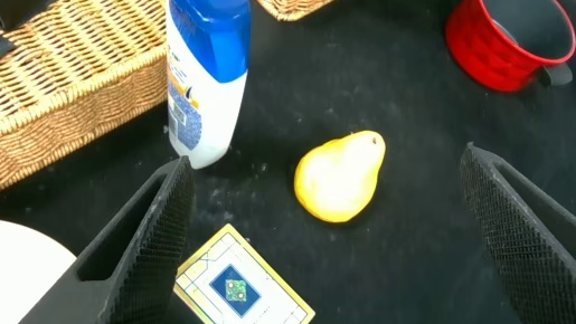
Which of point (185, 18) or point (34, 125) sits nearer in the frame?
point (185, 18)

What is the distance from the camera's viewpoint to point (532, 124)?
455mm

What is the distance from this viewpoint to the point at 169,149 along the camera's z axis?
0.310 metres

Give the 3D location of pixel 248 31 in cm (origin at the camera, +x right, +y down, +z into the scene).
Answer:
(-2.0, -6.7, 18.8)

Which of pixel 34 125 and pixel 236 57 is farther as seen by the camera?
pixel 34 125

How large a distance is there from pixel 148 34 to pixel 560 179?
49.1 centimetres

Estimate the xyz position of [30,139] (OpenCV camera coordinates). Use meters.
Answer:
(-0.171, -0.015, 0.243)

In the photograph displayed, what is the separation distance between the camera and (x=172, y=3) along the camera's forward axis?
0.591 feet

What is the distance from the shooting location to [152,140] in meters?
0.309

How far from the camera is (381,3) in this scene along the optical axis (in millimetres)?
469

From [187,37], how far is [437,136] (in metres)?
0.310

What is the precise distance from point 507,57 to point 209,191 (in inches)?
14.56

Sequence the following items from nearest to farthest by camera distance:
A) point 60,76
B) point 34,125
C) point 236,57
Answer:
point 236,57
point 34,125
point 60,76

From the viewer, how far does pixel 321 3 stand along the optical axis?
426mm

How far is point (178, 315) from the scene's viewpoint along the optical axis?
0.848ft

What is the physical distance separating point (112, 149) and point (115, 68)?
73 mm

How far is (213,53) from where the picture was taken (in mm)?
181

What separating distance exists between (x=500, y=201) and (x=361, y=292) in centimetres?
23.1

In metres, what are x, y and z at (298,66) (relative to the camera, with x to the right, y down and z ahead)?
(0.011, -0.101, 0.386)

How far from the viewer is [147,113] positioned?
31.8 centimetres

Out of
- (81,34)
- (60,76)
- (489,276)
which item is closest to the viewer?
(60,76)

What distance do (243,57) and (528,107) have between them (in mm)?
436

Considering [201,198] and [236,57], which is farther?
[201,198]
